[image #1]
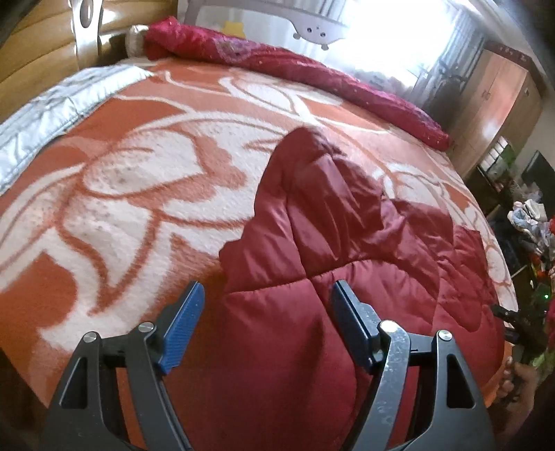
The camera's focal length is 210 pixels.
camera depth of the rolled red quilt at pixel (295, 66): 76 cm.
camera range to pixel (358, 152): 50 cm.
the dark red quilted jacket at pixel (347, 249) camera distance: 16 cm.
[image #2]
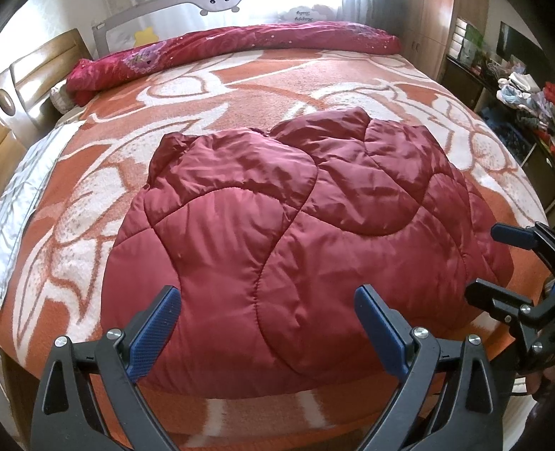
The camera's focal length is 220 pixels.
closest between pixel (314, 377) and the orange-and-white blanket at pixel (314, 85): Pixel (314, 377).
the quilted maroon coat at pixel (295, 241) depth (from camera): 16 cm.
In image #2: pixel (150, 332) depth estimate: 7 cm.
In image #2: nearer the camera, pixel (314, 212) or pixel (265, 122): Pixel (314, 212).
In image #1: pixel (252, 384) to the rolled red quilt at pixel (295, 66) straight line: 106 cm.
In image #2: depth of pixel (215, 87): 53 cm.
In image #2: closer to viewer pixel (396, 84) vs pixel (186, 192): Pixel (186, 192).
